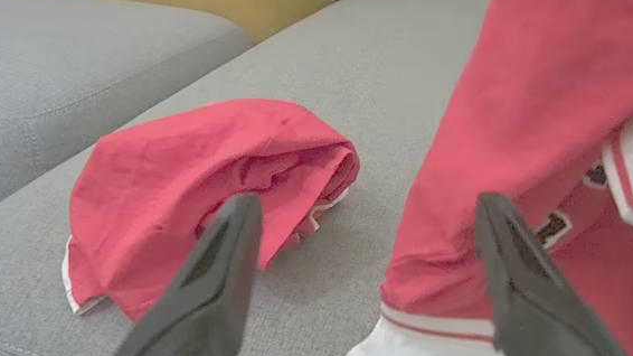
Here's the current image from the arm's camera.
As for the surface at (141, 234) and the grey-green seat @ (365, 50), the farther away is the grey-green seat @ (365, 50).
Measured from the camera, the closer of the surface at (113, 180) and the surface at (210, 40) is the surface at (113, 180).
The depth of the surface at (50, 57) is 828 millimetres.
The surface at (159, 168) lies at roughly 373 millimetres from the camera.
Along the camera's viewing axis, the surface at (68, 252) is 414 millimetres out.
